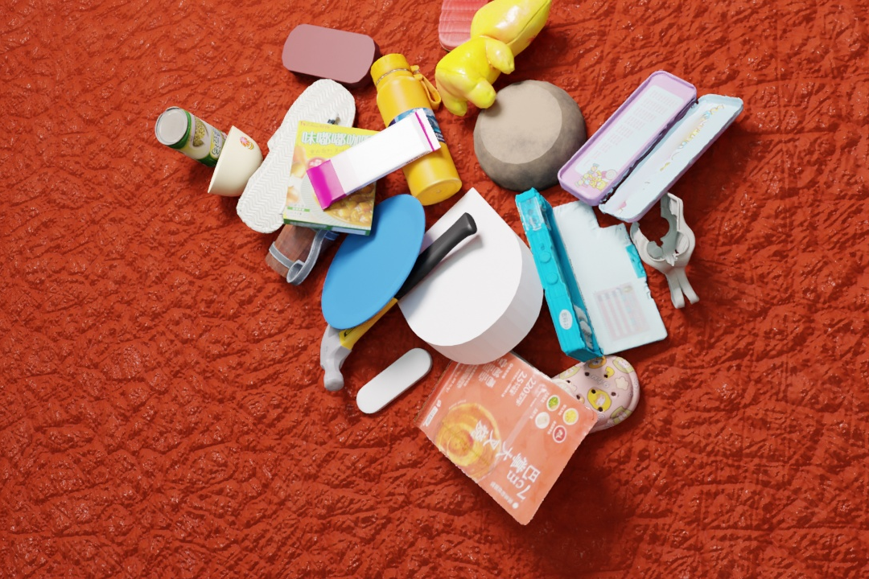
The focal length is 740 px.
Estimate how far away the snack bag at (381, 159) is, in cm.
108.1
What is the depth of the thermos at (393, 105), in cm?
112.8
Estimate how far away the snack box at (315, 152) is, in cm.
112.5
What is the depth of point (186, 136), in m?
1.22
